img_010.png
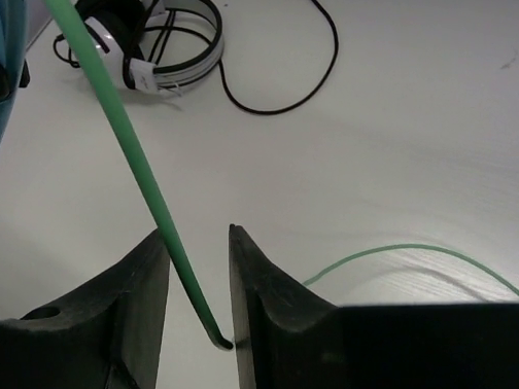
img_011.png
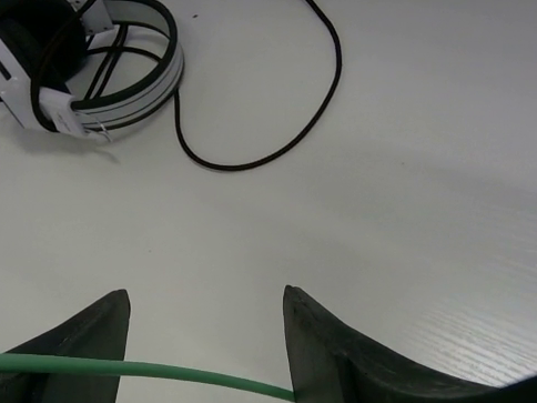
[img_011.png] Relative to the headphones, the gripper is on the right.
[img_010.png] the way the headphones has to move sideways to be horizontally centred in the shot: right.
